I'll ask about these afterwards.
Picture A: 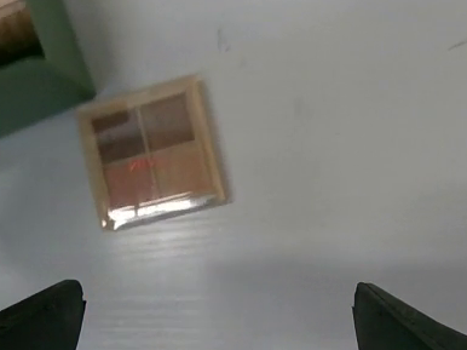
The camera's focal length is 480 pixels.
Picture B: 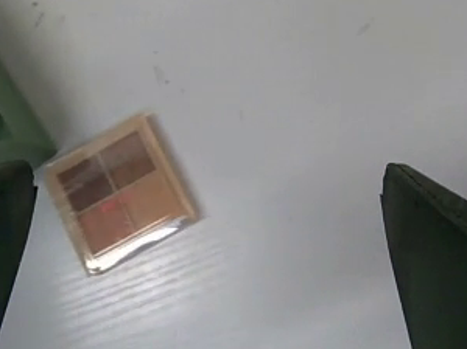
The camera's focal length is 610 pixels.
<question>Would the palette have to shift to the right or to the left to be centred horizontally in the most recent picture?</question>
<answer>right</answer>
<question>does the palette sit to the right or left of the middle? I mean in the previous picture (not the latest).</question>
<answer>left</answer>
